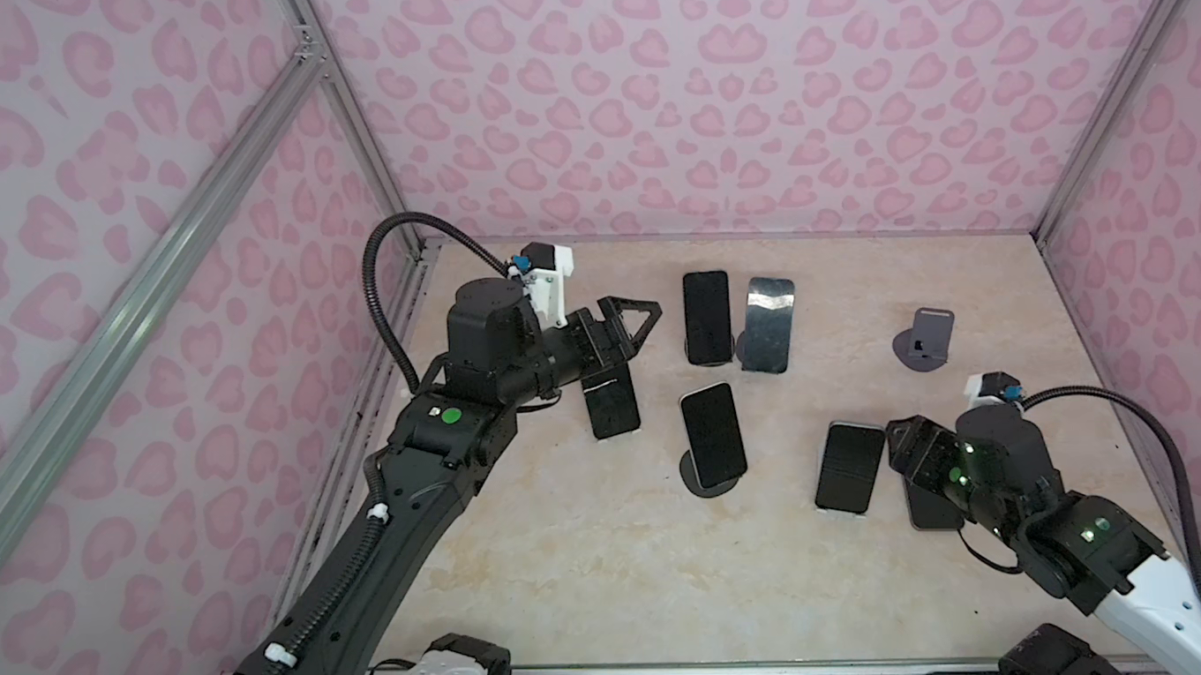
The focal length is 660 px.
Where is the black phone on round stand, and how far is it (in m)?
(710, 416), 0.837 m
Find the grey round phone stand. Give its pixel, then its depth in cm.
(925, 347), 102.7 cm
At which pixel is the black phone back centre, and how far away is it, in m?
(707, 297), 0.995 m
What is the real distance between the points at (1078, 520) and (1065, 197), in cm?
80.9
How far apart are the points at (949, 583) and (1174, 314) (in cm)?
52.1
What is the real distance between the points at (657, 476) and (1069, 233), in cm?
86.9
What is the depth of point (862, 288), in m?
1.16
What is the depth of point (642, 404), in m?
1.01
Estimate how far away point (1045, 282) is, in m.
1.18
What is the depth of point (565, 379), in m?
0.65
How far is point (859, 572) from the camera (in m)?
0.85
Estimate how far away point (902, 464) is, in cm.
71.6
